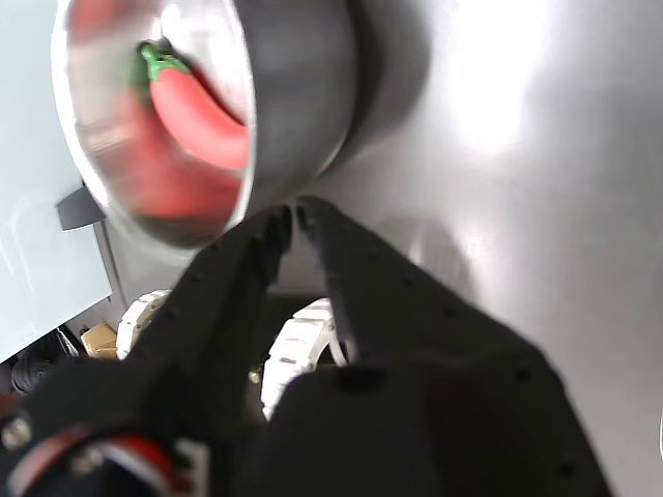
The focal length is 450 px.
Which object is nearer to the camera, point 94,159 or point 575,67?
point 575,67

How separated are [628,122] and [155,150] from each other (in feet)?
1.02

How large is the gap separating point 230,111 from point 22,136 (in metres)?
0.32

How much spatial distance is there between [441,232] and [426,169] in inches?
1.51

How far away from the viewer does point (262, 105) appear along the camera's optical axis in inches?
6.35

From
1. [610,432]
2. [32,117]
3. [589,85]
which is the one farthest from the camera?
[32,117]

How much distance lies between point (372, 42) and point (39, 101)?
420 mm

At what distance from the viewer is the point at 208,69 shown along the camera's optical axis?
0.956 feet

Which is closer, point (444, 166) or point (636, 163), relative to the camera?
point (636, 163)

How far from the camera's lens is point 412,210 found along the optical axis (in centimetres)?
25.5

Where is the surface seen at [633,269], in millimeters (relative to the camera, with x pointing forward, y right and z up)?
(183, 162, -10)

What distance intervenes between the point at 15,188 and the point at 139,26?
28.5 cm

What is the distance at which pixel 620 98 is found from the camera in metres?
0.15

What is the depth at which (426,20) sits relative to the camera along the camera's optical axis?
0.19 m

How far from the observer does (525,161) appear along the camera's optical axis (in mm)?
198

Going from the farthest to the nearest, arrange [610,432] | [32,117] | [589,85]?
[32,117] → [610,432] → [589,85]

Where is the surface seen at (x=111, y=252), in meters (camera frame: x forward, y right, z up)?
(0.544, -0.279, -0.001)

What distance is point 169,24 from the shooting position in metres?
0.29

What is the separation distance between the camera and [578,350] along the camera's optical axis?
0.22m

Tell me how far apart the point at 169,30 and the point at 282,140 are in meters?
0.19

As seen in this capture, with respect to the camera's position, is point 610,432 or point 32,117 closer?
point 610,432

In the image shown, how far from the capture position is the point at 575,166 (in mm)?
182

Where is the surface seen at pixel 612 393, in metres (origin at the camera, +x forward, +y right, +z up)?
(0.217, 0.184, -0.090)
